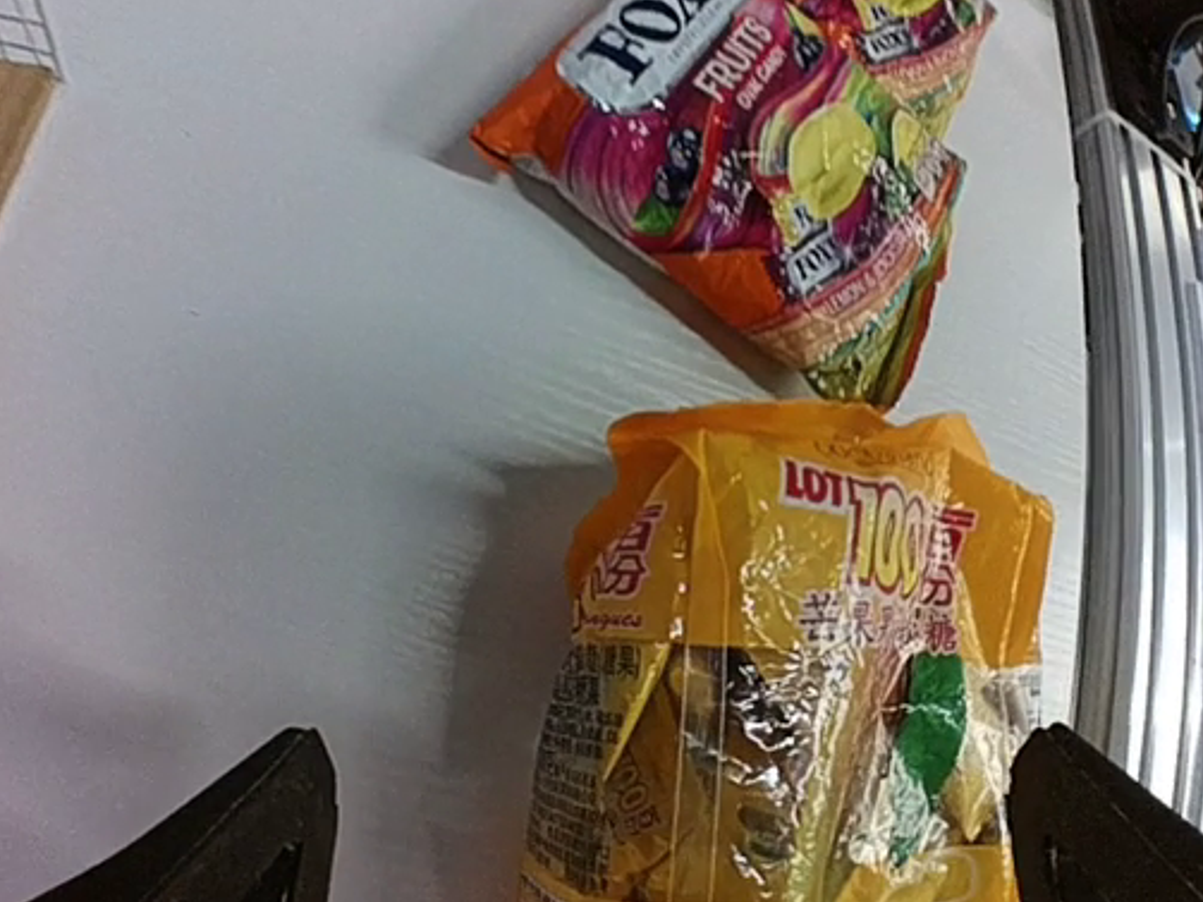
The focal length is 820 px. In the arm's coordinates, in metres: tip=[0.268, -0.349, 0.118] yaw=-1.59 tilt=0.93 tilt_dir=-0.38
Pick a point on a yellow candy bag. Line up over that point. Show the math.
Yellow candy bag: at (790, 716)
Going straight down, the gripper lands at: (526, 748)
Error right in the image ≈ 0.044 m
Error up in the image ≈ 0.007 m
Image right, in the arm's axes = (cos(yaw), sin(yaw)) = (cos(-1.59), sin(-1.59)) = (-0.019, -1.000)
Image up, in the arm's axes = (-sin(yaw), cos(yaw)) = (1.000, -0.019)
Move = error right × image right + error up × image up = 0.044 × (-0.019, -1.000) + 0.007 × (1.000, -0.019) = (0.006, -0.044) m
Target = tip + move = (0.268, -0.349) + (0.006, -0.044) = (0.274, -0.393) m
Length of the move = √(0.006² + (-0.044)²) = 0.044 m
Lined up before the move (within 0.02 m)? 0.044 ≥ 0.02, so no
